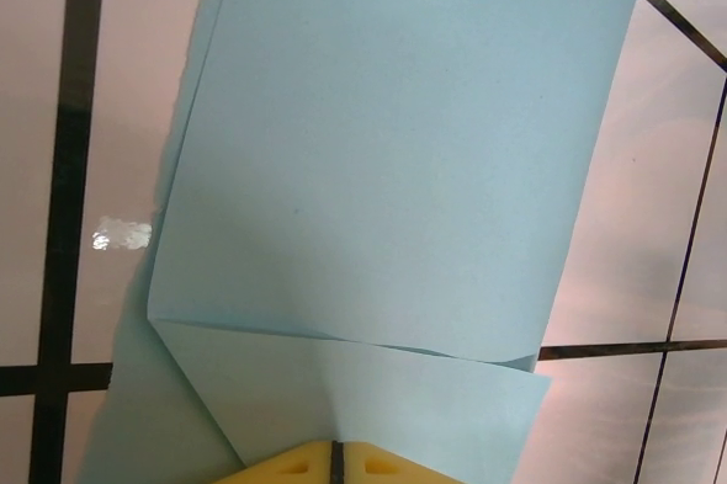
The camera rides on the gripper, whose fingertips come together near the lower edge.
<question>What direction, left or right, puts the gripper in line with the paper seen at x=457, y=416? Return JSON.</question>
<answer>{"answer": "right"}</answer>
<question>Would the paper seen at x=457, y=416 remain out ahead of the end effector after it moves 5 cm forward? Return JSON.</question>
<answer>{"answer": false}</answer>
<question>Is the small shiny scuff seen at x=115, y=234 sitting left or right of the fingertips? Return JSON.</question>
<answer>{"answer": "left"}</answer>
